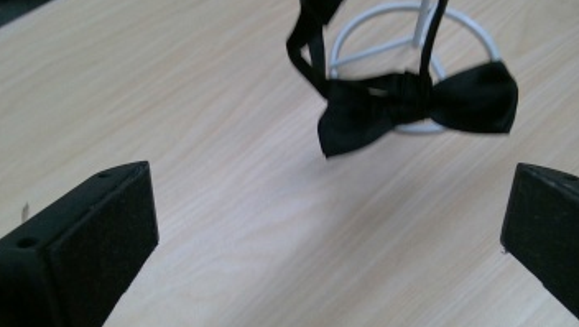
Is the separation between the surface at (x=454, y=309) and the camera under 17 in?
Yes.
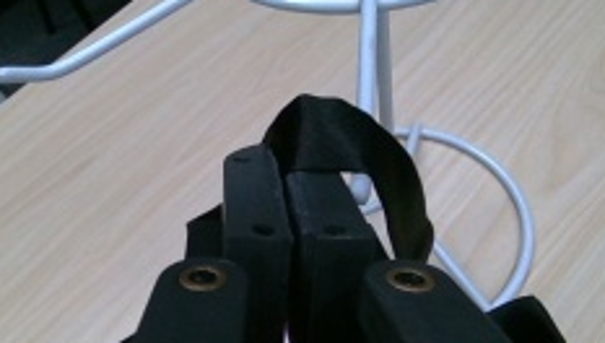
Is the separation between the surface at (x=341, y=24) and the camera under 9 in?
No.
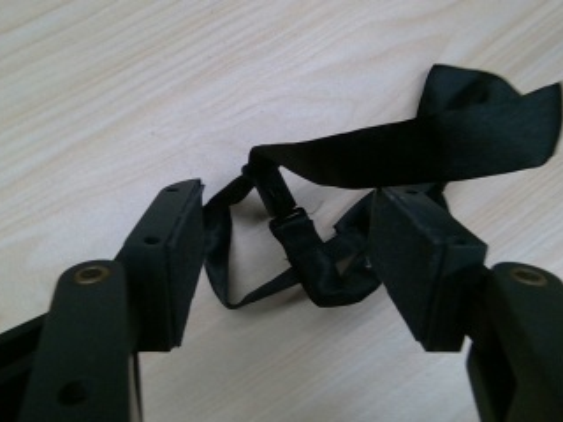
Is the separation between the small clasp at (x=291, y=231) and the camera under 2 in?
No.
